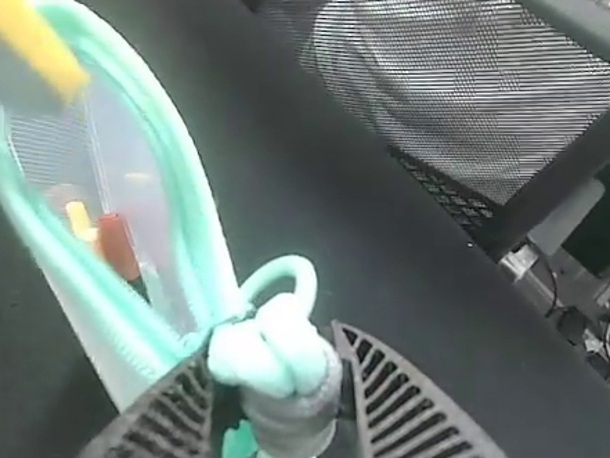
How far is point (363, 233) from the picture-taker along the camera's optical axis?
1.396 feet

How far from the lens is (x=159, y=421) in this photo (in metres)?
0.102

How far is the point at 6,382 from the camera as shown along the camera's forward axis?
298mm

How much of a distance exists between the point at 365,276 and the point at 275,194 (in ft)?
0.266

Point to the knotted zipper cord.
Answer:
(275, 372)

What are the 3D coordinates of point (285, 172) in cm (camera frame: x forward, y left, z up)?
(43.4, 1.3, 3.9)

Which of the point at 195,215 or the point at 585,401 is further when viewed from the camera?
the point at 585,401

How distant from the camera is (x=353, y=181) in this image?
451 millimetres

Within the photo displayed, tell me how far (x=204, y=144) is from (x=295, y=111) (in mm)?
83

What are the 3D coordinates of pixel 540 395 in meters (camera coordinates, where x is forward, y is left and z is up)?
(0.391, -0.154, -0.108)

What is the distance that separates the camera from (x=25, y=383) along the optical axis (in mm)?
300

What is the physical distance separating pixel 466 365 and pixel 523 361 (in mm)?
47

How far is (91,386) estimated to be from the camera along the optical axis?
30.9 cm

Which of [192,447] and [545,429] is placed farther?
[545,429]

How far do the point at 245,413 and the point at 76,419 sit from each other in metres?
0.207

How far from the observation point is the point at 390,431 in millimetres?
97

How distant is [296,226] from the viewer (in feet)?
1.344

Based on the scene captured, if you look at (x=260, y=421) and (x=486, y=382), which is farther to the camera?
(x=486, y=382)
